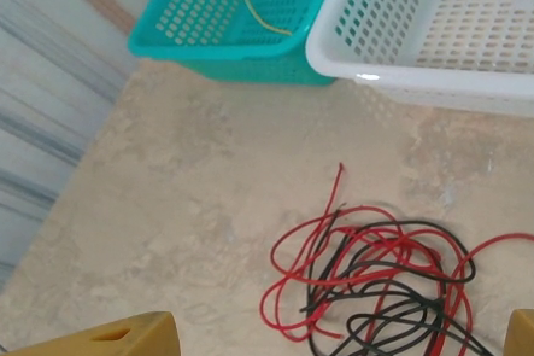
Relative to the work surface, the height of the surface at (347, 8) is 9.2 cm.
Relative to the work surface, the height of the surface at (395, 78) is 10.4 cm.
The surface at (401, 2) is 3.9 cm above the work surface.
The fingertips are 27.1 cm off the work surface.
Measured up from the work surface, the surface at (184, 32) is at 5.8 cm.
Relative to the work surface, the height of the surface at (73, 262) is 0.0 cm.
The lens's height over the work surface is 35.9 cm.
